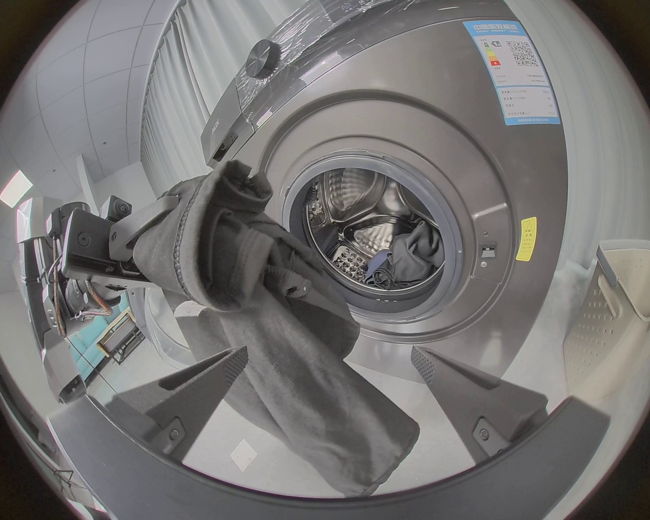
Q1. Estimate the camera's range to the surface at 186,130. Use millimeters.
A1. 1068 mm.

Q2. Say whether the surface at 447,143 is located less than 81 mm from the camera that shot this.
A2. No.

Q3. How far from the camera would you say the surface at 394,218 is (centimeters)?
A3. 51.1 cm.

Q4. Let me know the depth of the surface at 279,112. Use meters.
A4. 0.198 m.

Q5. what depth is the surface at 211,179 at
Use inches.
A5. 3.4 in.

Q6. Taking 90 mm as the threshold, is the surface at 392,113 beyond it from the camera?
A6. Yes.

